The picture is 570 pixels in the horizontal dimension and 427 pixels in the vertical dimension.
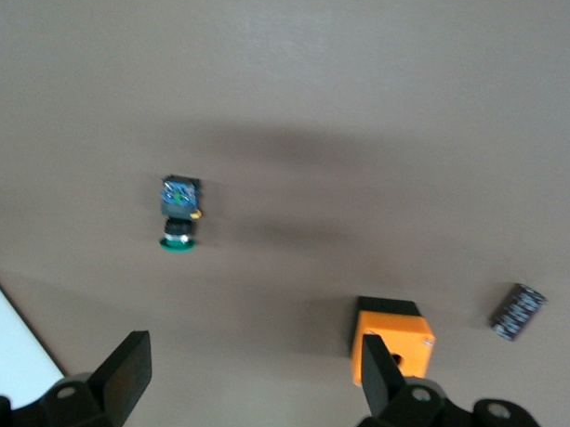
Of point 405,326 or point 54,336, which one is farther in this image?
point 54,336

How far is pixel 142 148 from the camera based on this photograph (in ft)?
1.255

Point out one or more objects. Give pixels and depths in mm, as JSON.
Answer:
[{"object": "button", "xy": [179, 212], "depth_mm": 374}]

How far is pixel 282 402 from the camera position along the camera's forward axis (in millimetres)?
494

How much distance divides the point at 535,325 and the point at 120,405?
48.3 cm

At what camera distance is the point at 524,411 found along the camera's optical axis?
0.322 ft

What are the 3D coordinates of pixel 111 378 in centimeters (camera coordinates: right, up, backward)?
(-5.6, -5.3, -11.5)

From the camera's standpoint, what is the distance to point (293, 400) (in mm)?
492

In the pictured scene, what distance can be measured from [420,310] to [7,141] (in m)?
0.507

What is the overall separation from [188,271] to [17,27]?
0.302m

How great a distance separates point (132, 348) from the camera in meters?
0.132

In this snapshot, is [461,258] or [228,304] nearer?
[461,258]

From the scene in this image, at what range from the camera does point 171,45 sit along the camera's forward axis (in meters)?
0.345

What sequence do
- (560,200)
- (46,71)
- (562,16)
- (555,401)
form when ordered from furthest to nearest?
(555,401)
(560,200)
(46,71)
(562,16)

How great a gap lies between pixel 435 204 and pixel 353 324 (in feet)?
0.577

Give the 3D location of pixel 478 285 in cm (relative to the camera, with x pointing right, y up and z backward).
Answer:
(22.6, -8.4, -42.0)

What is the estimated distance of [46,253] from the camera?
1.413 ft

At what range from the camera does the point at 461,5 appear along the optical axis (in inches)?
12.72
